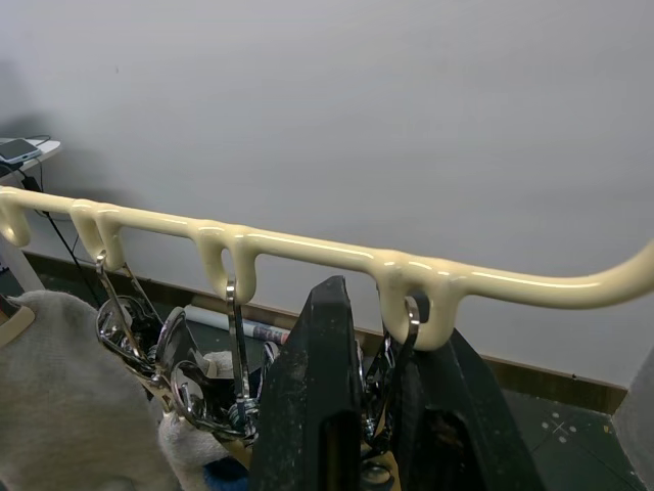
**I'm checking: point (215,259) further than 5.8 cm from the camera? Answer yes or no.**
Yes

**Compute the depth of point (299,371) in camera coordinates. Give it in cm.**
Approximately 6.5 cm

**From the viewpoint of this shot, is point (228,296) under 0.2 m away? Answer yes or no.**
Yes

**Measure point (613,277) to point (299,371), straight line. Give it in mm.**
Approximately 53 mm

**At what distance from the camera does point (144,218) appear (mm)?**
Approximately 97 mm

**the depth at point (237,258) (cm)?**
Approximately 8.8 cm

